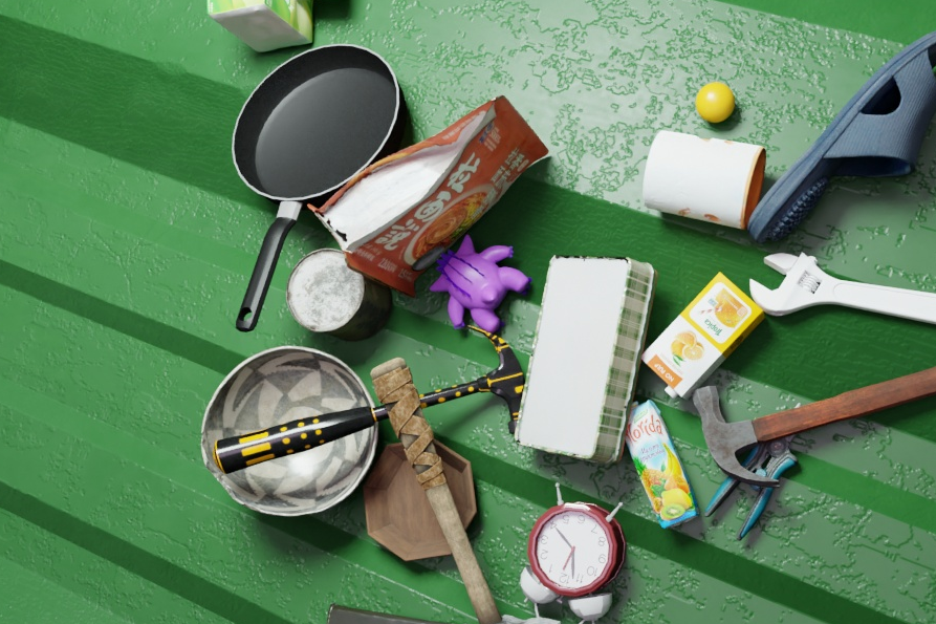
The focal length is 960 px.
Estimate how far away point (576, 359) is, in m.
0.944
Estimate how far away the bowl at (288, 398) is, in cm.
103.0
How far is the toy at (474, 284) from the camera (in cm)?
102.1
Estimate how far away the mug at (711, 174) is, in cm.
96.3
